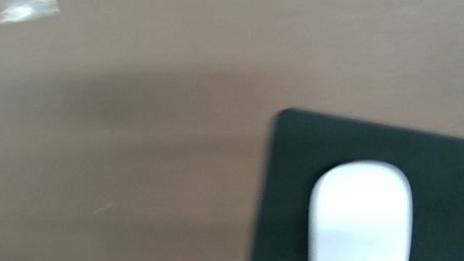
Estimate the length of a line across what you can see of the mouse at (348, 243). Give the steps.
Physical span ≈ 6.4 cm
Endpoints: (308, 243), (410, 243)
Span in pixels = 410 - 308 = 102 px
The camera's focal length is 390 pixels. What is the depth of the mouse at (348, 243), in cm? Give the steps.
Distance from the camera = focal length × physical span / span in pixels = 390 × 6.4 / 102 = 24.5 cm
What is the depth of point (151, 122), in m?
0.243
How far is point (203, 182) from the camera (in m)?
0.255
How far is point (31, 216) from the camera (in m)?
0.270
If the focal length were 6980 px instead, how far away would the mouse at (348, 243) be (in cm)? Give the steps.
Distance from the camera = focal length × physical span / span in pixels = 6980 × 6.4 / 102 = 438.0 cm
